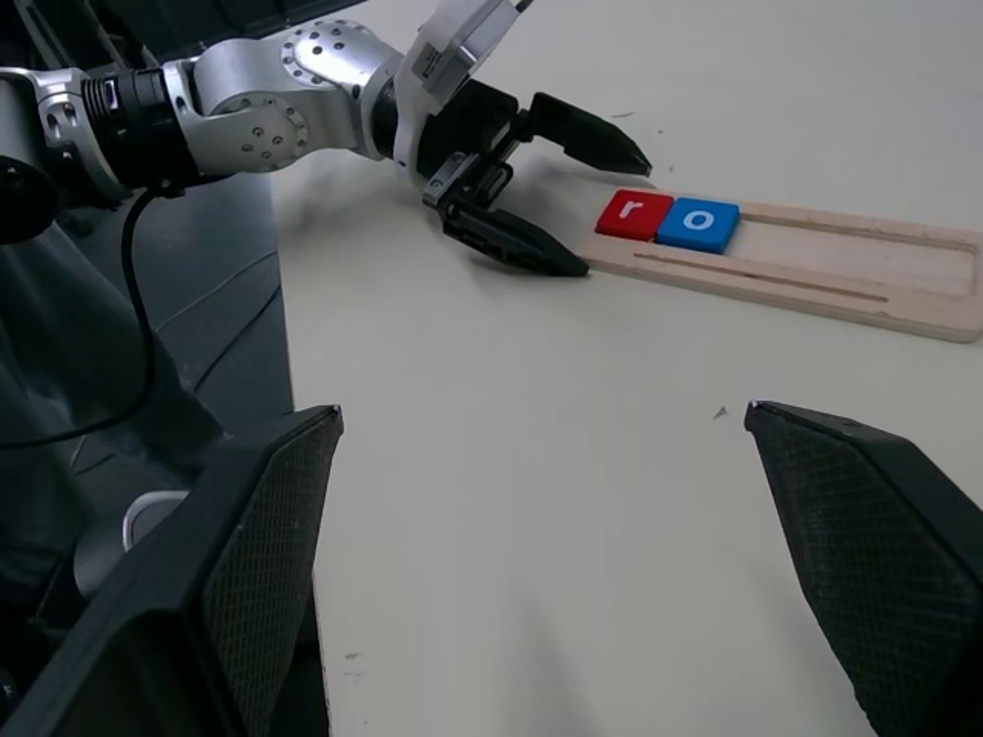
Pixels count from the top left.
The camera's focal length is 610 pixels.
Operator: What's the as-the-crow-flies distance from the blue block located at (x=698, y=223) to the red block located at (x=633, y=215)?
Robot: 3.3 cm
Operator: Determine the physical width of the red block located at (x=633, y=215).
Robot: 3.0 cm
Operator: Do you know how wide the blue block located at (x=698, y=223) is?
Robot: 3.2 cm
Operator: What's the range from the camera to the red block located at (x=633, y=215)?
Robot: 30.6 cm
